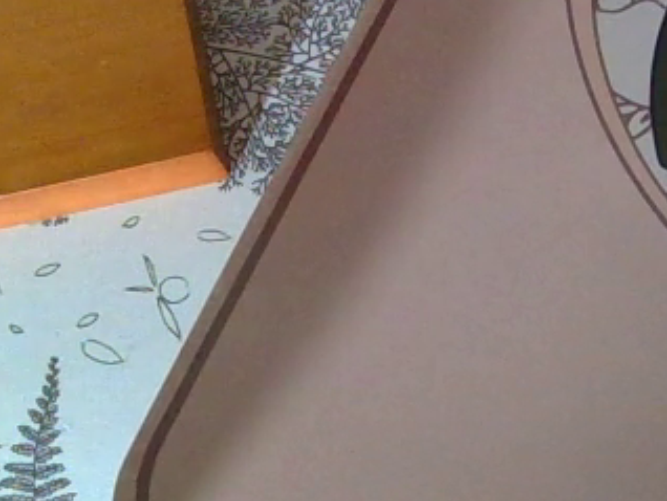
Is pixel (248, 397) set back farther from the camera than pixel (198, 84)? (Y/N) N
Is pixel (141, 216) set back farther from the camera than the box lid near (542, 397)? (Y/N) Y
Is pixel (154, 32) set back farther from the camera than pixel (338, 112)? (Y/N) Y
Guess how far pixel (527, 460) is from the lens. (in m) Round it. 0.09
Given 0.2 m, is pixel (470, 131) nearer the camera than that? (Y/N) Y
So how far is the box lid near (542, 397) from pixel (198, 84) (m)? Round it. 0.12
